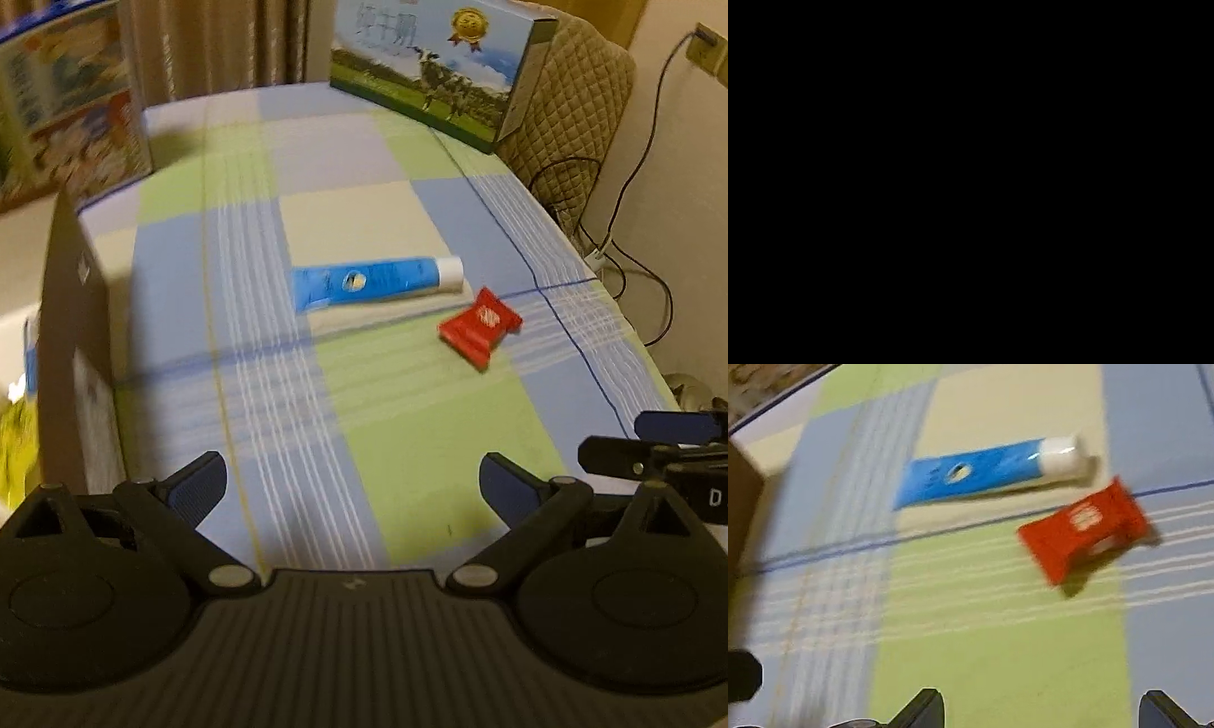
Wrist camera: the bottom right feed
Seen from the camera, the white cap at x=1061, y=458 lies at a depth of 31.0cm.
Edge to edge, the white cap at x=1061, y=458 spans 3.0cm.
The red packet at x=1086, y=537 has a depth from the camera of 27.9cm.
